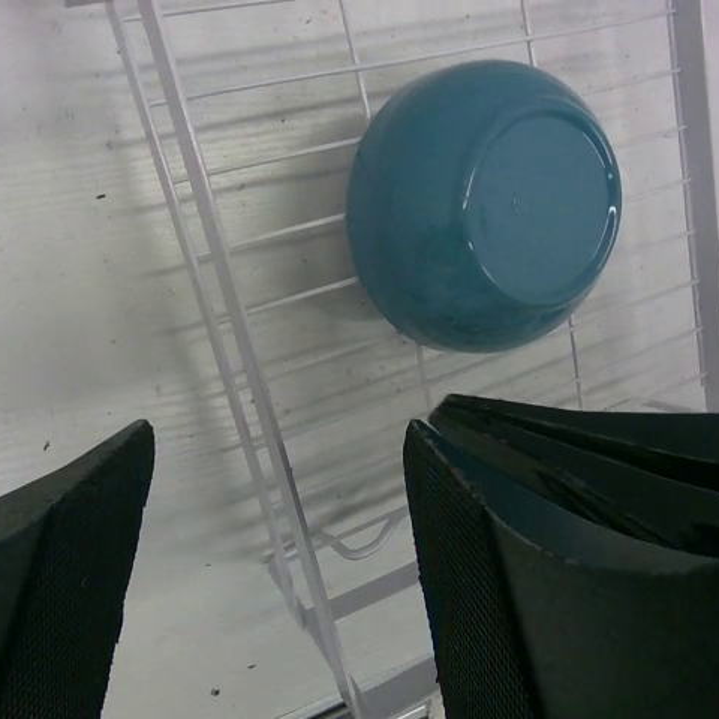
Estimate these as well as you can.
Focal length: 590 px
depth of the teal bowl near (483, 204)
0.198 meters
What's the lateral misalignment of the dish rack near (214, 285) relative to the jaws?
left 0.031 meters
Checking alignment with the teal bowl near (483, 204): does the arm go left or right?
right
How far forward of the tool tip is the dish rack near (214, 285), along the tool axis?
0.117 meters
